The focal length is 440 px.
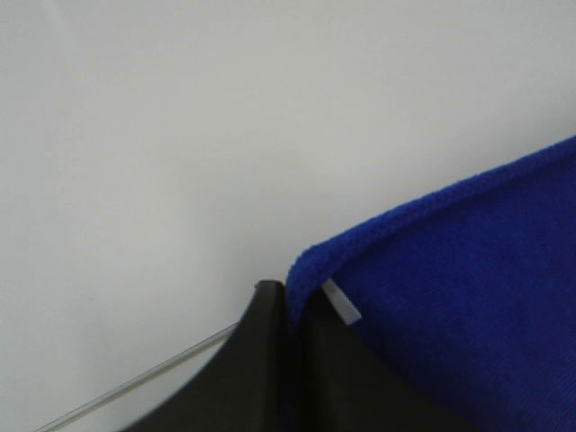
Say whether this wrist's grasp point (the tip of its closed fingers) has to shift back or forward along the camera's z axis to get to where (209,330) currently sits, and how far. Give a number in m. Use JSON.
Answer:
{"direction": "forward", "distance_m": 0.076}

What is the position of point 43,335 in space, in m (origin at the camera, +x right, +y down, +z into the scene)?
(-0.111, 0.063, 0.204)

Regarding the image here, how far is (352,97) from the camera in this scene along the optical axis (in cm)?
26.9

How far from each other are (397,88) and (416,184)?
7.2 centimetres

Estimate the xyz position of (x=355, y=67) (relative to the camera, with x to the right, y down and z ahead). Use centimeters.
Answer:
(4.4, -8.2, 28.4)

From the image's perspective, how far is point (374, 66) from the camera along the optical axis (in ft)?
0.926

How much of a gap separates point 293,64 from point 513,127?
13.8 cm

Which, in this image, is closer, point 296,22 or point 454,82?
point 454,82

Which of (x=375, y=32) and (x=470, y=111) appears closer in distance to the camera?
(x=470, y=111)

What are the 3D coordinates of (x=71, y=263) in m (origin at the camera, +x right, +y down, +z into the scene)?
(-0.108, 0.034, 0.226)

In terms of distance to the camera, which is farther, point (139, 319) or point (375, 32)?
point (375, 32)

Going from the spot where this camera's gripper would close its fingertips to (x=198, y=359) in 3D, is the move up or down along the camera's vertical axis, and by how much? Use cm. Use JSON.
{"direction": "down", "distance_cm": 3.8}

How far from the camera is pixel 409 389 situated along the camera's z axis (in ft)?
0.232

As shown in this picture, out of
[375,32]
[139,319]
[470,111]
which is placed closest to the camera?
[139,319]

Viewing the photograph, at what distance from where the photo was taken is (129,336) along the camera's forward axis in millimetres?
200

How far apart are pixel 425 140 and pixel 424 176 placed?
2.5cm

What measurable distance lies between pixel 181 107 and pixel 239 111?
0.039m

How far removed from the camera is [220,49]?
0.313m

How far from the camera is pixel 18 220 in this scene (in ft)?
0.806

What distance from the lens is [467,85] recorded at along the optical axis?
0.262 m

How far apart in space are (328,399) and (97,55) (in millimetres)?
327

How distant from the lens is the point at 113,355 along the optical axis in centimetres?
19.5

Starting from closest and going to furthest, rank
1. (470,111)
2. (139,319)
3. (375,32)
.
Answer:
1. (139,319)
2. (470,111)
3. (375,32)

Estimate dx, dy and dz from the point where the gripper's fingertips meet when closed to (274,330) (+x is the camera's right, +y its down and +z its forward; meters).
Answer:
(-0.002, -0.004, -0.031)

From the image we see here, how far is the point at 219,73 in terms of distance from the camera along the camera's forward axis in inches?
11.75

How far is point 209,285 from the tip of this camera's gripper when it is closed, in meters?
0.096

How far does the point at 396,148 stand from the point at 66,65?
0.246m
